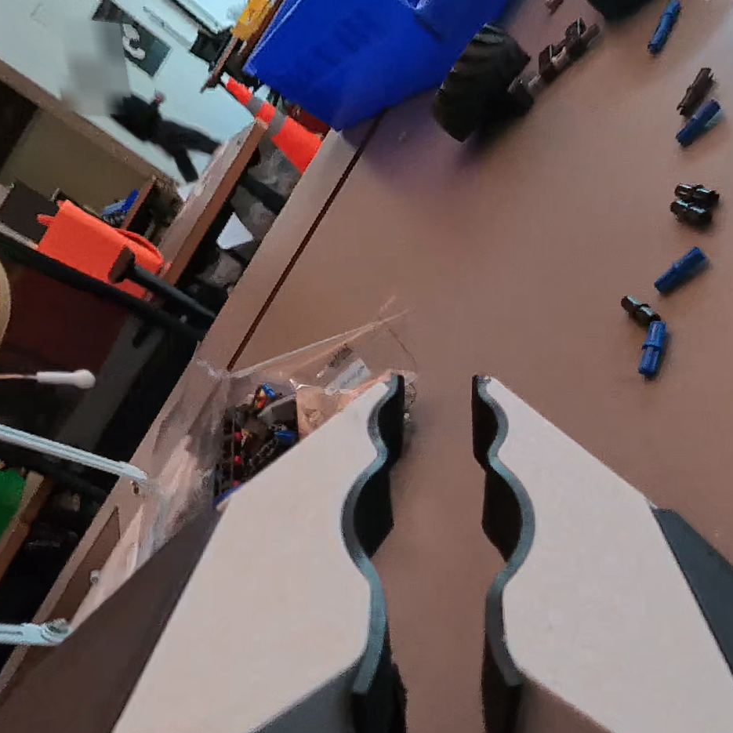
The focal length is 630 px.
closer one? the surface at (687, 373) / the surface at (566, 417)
the surface at (687, 373)

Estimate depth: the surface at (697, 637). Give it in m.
0.066 meters

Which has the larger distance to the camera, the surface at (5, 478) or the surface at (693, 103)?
the surface at (5, 478)

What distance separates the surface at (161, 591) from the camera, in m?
0.081 meters

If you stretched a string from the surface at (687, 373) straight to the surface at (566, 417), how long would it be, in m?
0.041 meters

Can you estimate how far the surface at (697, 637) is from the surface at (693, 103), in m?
0.215 meters

